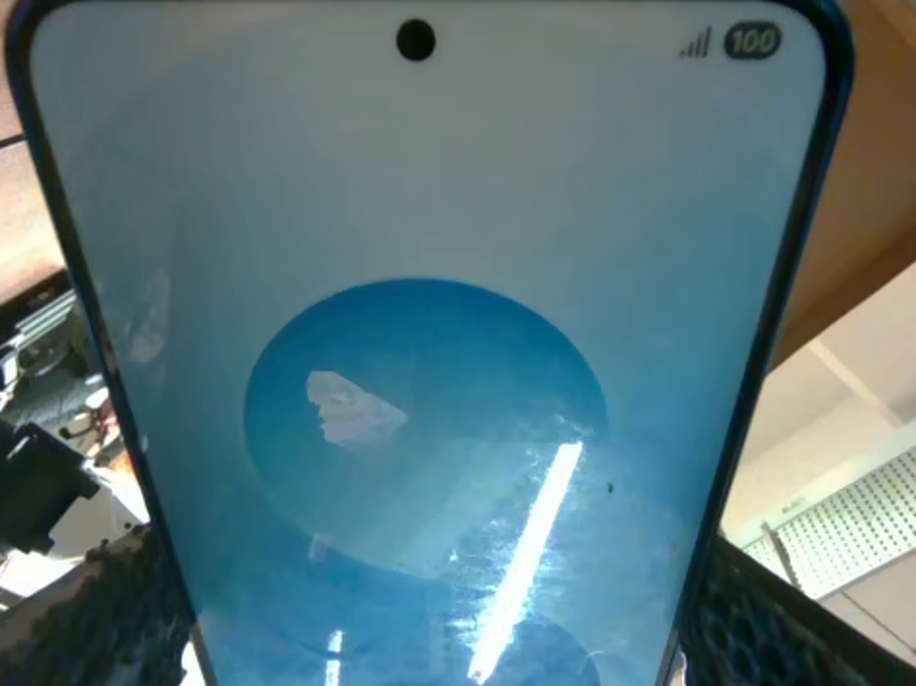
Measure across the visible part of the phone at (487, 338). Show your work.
Actual span ≈ 7.5 cm
Opposite edges: (95, 338), (773, 338)
Span in pixels = 773 - 95 = 678 px
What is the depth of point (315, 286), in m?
0.067
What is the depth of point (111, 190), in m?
0.062
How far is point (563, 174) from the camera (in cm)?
6.0
